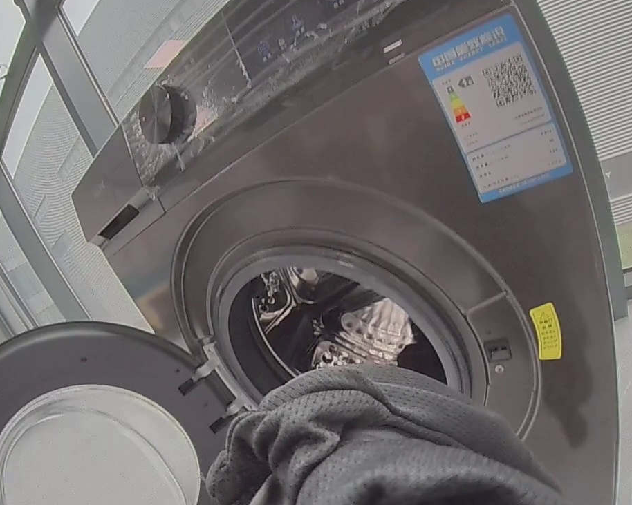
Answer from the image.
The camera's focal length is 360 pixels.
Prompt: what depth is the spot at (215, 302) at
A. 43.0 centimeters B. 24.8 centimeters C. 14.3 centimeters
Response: A

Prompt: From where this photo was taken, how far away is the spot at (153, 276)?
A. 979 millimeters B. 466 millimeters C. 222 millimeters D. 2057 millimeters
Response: B

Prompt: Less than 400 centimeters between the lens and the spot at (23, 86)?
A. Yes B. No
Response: A

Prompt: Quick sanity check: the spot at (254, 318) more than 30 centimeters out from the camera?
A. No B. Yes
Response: B

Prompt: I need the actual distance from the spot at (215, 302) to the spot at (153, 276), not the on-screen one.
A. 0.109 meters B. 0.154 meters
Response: A

